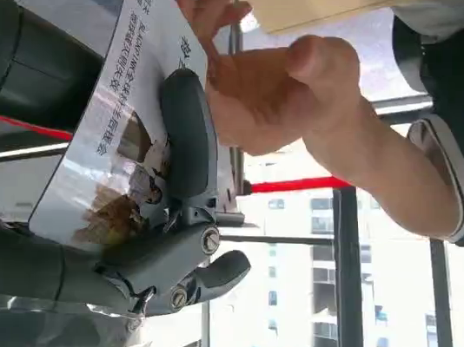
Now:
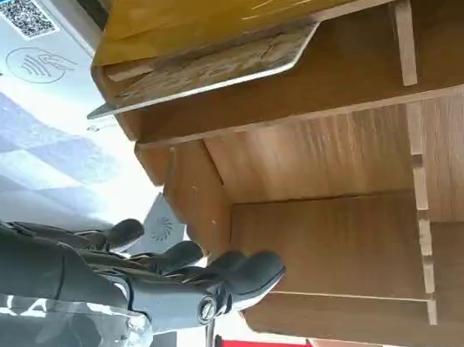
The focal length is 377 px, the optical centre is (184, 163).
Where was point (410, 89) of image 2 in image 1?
out of view
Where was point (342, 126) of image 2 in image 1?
out of view
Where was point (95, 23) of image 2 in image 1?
out of view
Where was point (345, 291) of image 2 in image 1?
out of view
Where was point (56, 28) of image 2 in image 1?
out of view
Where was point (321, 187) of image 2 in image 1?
out of view
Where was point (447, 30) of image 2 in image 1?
out of view
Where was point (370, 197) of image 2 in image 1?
out of view
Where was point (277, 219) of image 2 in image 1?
out of view
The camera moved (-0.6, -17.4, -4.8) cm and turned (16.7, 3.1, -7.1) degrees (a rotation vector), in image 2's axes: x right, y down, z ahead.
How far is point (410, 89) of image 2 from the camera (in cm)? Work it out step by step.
Match in image 1: out of view, so can't triangulate
Depth ~ 10.6 cm
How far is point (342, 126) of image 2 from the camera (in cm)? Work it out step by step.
Match in image 1: out of view, so can't triangulate
Depth ~ 17.2 cm
